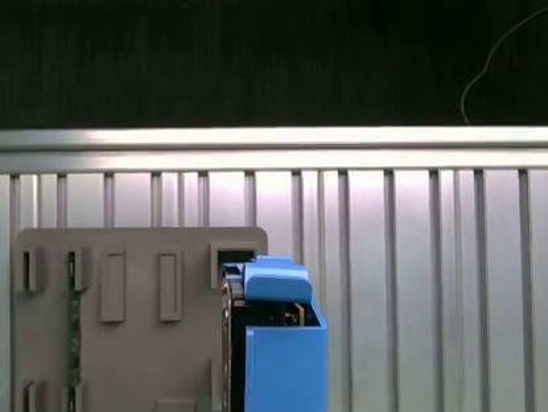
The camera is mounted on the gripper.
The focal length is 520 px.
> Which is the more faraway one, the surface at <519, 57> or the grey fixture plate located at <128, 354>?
the surface at <519, 57>
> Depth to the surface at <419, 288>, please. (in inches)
approx. 18.0 in
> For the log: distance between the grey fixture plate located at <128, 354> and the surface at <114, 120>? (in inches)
approx. 35.9 in
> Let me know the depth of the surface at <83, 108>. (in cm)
approx. 121.9 cm
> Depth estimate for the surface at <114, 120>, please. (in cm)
approx. 122.6 cm
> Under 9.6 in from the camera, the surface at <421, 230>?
no
